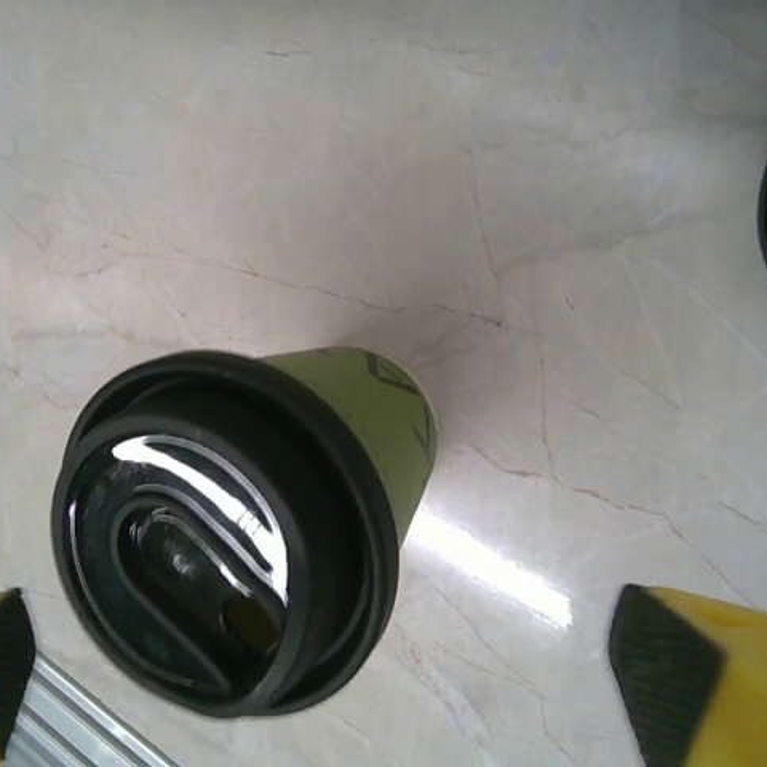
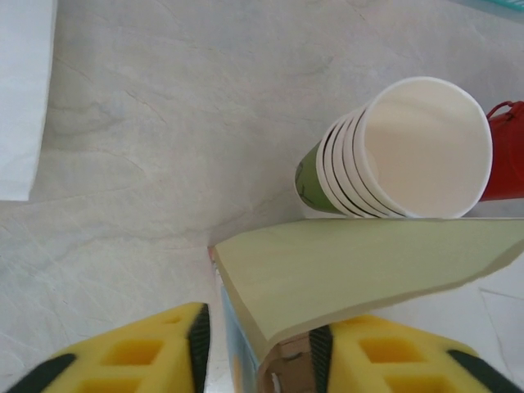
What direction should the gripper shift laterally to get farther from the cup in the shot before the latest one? right
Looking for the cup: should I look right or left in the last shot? right
